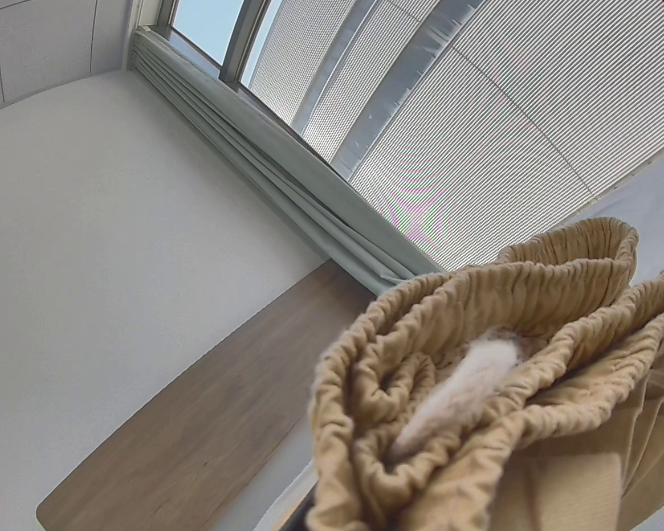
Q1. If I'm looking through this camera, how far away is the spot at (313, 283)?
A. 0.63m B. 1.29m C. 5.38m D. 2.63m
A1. B

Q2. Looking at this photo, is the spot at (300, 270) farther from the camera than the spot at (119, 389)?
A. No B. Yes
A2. B

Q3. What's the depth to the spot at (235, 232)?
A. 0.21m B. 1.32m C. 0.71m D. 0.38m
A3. B

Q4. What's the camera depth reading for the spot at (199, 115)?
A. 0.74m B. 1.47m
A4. B

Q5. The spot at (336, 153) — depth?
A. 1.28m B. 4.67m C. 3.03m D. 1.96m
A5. A

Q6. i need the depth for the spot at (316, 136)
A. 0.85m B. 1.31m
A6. B

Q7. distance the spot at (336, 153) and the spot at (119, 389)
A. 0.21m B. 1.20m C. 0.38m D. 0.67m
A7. B

